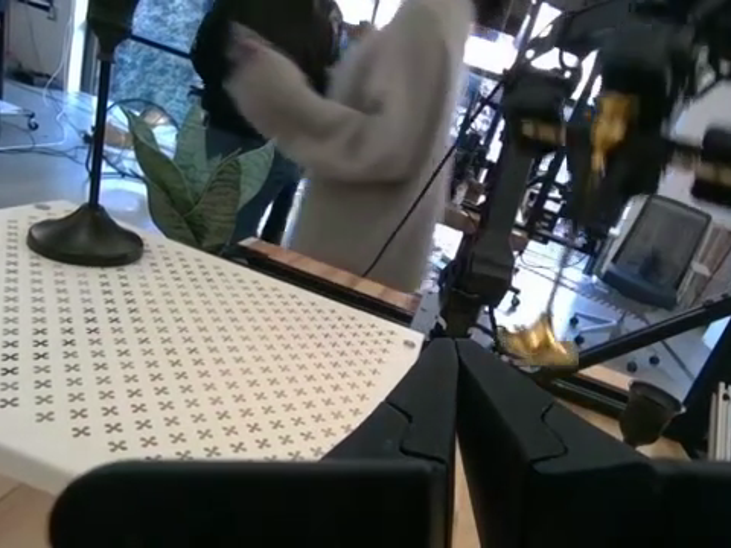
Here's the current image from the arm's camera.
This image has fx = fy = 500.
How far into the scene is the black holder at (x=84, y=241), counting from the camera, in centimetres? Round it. 33
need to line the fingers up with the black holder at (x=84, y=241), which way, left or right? left
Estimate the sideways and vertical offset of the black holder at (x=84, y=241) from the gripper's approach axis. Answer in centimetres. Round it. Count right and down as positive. [-23, 3]
